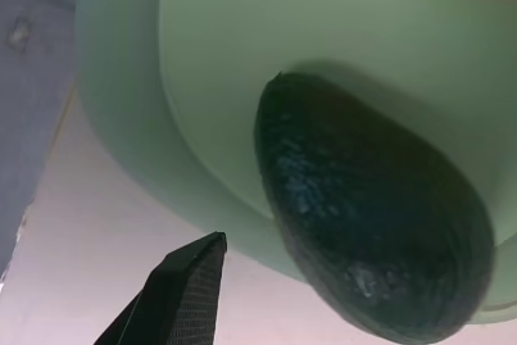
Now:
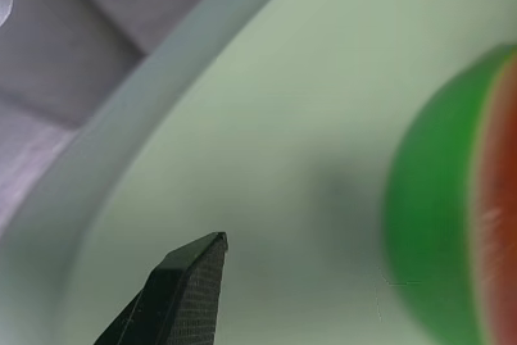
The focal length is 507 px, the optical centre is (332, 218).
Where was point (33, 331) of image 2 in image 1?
[157, 140]
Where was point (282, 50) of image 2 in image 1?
out of view
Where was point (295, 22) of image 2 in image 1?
out of view
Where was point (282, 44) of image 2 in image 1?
out of view
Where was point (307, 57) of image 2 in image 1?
out of view
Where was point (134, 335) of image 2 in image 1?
on the gripper
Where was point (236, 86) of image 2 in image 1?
out of view
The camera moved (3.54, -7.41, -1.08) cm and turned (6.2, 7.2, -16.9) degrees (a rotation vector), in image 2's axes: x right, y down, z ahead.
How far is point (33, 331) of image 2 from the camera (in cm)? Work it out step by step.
Match in image 1: (157, 140)
Lens distortion: small
Without the rotation = (157, 140) rotated by (-6.2, -7.2, 16.9) degrees = (110, 134)
Parallax in y = 134 - 331 = -197 px
Pixels from centre = 134 - 218 = -84 px
Depth = (focal length · move down - pixels from centre · move ahead) / parallax = (507 · (-7.41) - (-84) · (-1.08)) / (-197) = (-3756.87 - 90.72) / (-197) = -3847.59 / (-197) = 19.5 cm
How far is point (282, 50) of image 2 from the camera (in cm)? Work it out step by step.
Match in image 1: out of view, so can't triangulate
Depth by eye ≈ 18.6 cm
